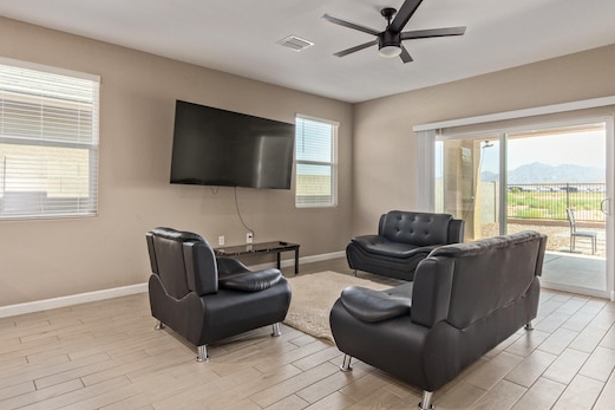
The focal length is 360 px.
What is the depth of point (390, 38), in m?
3.145
